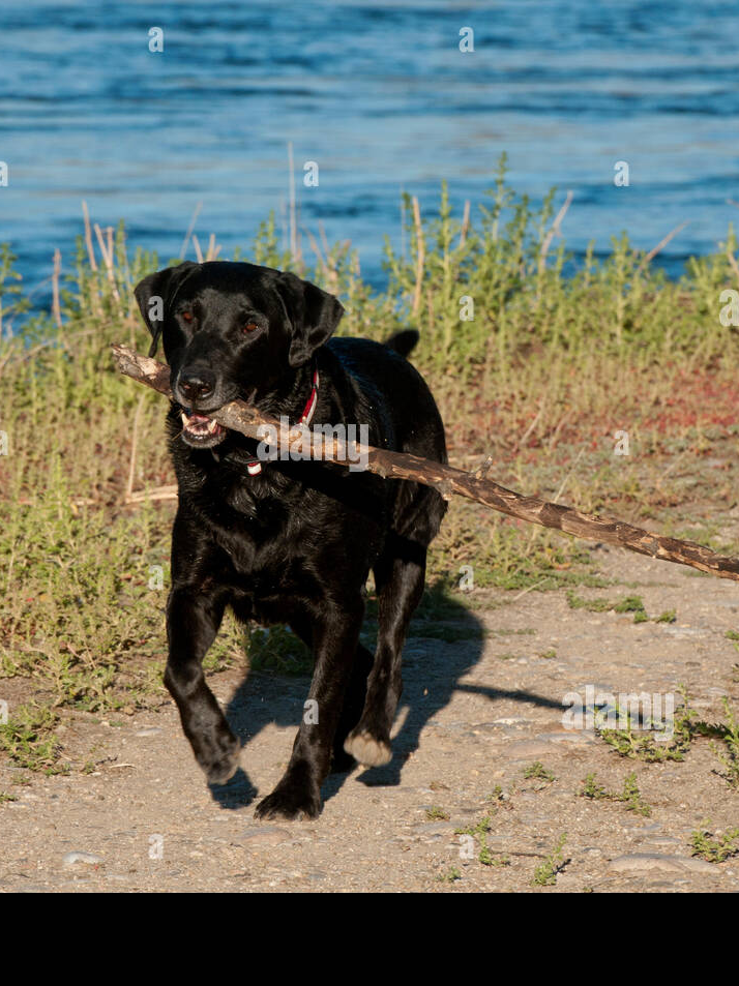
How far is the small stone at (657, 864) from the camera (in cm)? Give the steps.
Edge pixels: (608, 865), (717, 866)
True span ≈ 30.3 cm
Span in the image = √((717 - 608)² + (866 - 865)²) = 109 px
Focal length ≈ 1570 px
Distance from the camera = focal length · true span / span in the image = 1570 · 30.3 / 109 = 436.4 cm
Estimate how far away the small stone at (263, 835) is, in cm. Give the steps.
Edge pixels: (233, 841), (292, 837)
True span ≈ 17.5 cm
Span in the image = √((292 - 233)² + (841 - 837)²) = 59 px
Distance from the camera = focal length · true span / span in the image = 1570 · 17.5 / 59 = 465.7 cm
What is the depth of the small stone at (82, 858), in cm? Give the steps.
Edge pixels: (62, 858), (101, 858)
True span ≈ 10.9 cm
Span in the image = 101 - 62 = 39 px
Distance from the camera = focal length · true span / span in the image = 1570 · 10.9 / 39 = 438.8 cm
